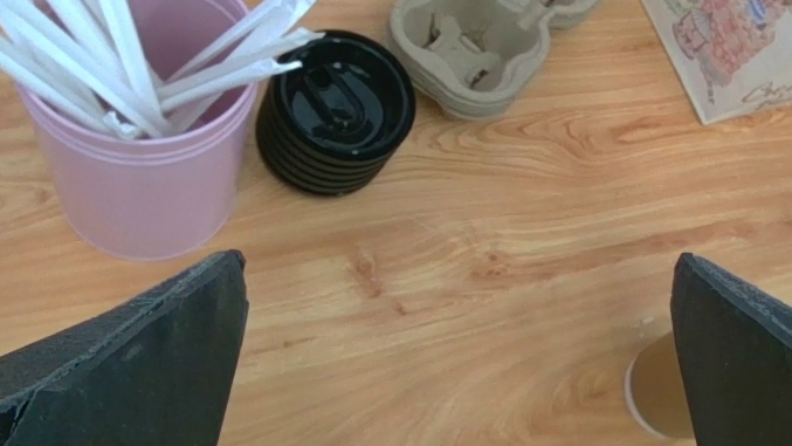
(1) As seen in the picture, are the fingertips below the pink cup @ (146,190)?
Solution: yep
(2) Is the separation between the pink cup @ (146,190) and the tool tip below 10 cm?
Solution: nope
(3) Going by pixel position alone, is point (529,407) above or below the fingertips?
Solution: below
